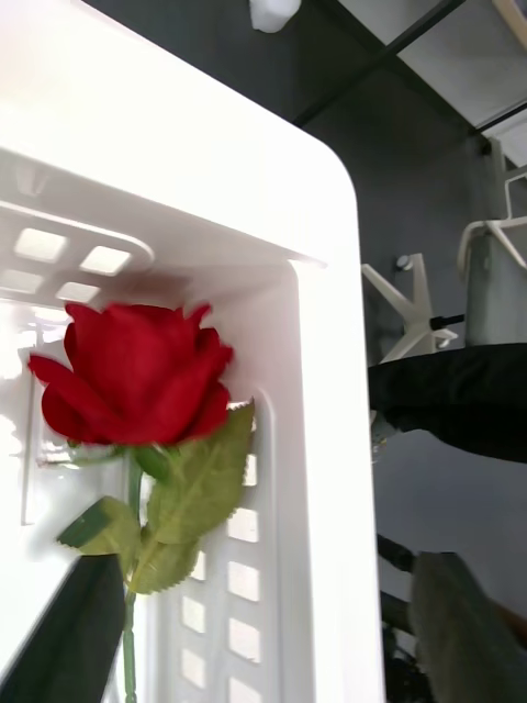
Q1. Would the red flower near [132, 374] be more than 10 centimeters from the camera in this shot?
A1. yes

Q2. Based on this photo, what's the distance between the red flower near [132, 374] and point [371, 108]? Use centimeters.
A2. roughly 219.1 centimeters

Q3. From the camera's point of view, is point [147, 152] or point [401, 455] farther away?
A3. point [401, 455]

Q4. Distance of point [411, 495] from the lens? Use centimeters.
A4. roughly 175.2 centimeters

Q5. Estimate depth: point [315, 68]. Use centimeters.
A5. roughly 173.4 centimeters

